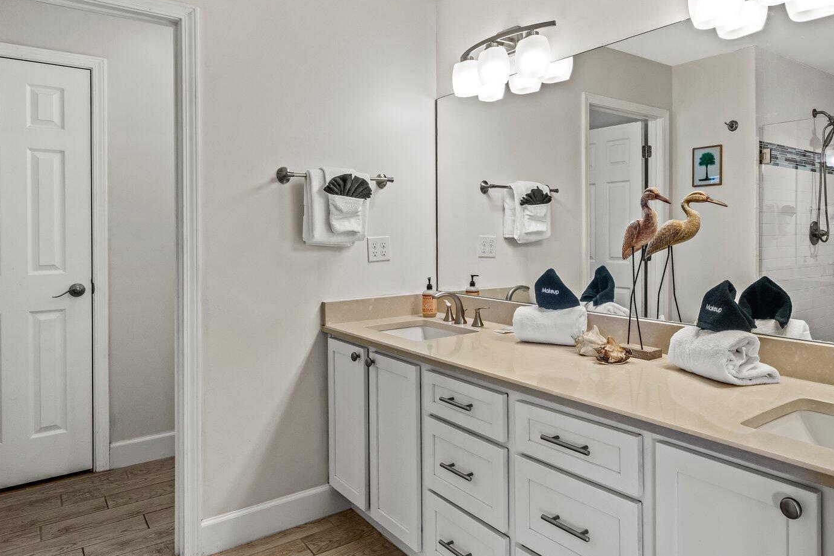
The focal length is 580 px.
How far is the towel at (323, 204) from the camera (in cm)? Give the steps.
Opposite edges: (336, 168), (336, 246)
Real size ≈ 34.0 cm
Size in the image = 246 - 168 = 78 px
Distance = focal length * real size / size in the image = 580 * 34.0 / 78 = 252.8 cm
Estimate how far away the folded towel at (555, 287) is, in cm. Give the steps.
Opposite edges: (546, 269), (577, 306)
Real size ≈ 17.5 cm
Size in the image = sqrt((577 - 546)^2 + (306 - 269)^2) = 48 px
Distance = focal length * real size / size in the image = 580 * 17.5 / 48 = 211.5 cm
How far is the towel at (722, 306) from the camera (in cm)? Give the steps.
Opposite edges: (696, 324), (754, 324)
Real size ≈ 16.5 cm
Size in the image = 754 - 696 = 58 px
Distance = focal length * real size / size in the image = 580 * 16.5 / 58 = 165.0 cm
